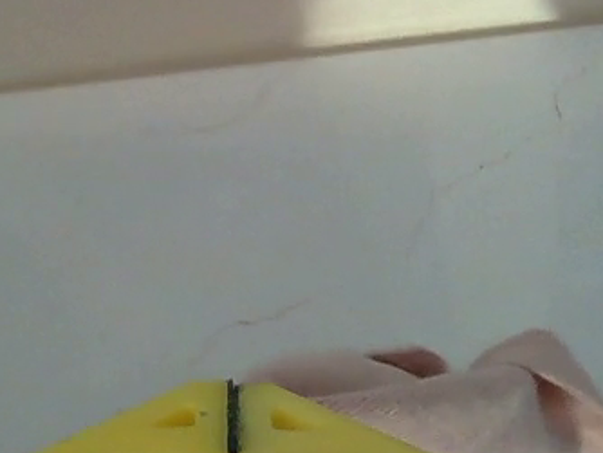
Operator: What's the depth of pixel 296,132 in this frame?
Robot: Approx. 534 mm
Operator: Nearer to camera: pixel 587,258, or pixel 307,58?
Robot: Pixel 587,258
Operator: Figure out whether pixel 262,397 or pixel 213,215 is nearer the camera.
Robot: Pixel 262,397
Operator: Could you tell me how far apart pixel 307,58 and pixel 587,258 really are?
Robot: Approx. 260 mm
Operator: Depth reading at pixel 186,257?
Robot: Approx. 498 mm
